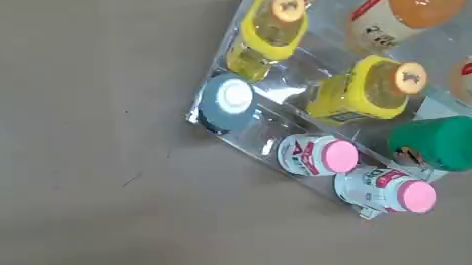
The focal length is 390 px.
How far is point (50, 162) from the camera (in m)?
0.660
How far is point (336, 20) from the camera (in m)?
0.459
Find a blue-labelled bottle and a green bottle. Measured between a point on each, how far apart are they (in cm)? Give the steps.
Blue-labelled bottle: at (225, 102), depth ≈ 43.8 cm
Green bottle: at (454, 142), depth ≈ 43.8 cm
Difference across the image ≈ 26.2 cm
Depth difference = 43.8 - 43.8 = 0.0 cm
Distance = √(difference across the image² + depth difference²) = √(26.2² + 0.0²) = 26.2 cm
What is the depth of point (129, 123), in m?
0.657
